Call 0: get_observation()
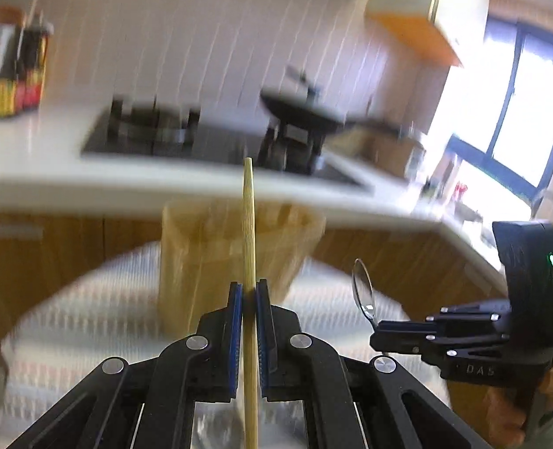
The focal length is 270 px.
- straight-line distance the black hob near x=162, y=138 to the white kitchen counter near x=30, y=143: 287 mm.
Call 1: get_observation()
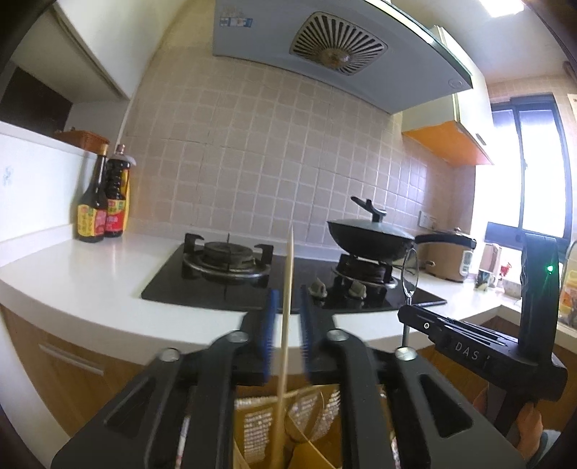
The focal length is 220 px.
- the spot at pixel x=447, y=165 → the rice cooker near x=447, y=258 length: 659 mm.
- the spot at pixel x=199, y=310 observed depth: 295 mm.
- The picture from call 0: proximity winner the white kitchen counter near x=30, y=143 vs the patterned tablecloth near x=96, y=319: The patterned tablecloth.
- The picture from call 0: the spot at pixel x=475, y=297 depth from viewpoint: 750 mm.
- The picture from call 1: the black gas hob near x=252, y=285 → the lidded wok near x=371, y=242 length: 332 mm.
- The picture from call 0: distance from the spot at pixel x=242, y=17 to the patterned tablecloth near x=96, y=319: 984 mm.
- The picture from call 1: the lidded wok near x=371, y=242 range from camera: 566 mm.
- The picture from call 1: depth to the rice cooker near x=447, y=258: 900 mm.
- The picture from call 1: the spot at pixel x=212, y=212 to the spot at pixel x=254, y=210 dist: 158 mm.
